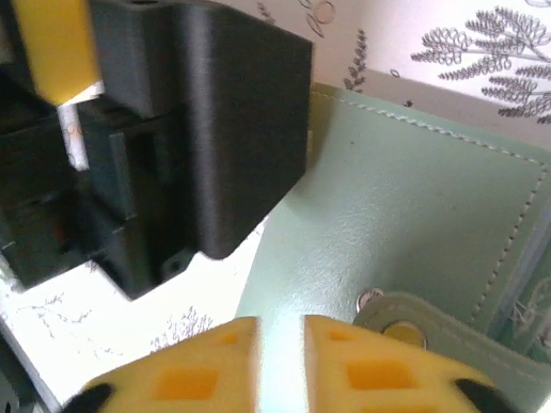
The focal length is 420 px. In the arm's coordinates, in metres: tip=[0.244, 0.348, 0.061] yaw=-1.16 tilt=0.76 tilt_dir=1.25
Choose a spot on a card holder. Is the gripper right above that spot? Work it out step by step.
Card holder: at (402, 197)
Going straight down, the gripper lands at: (339, 306)
Offset right in the picture ≈ 0.019 m
Offset up in the picture ≈ 0.030 m
Picture right, in the arm's axes = (cos(yaw), sin(yaw)) = (cos(-1.16), sin(-1.16)) = (0.399, -0.917)
Picture up, in the arm's axes = (-sin(yaw), cos(yaw)) = (0.917, 0.399)
Move = offset right * picture right + offset up * picture up = 0.019 * (0.399, -0.917) + 0.030 * (0.917, 0.399) = (0.035, -0.005) m
Target = tip + move = (0.244, 0.348) + (0.035, -0.005) = (0.279, 0.343) m
Distance to move = sqrt(0.035^2 + (-0.005)^2) = 0.035 m
Lined up (within 0.02 m)? 0.035 >= 0.02, so no
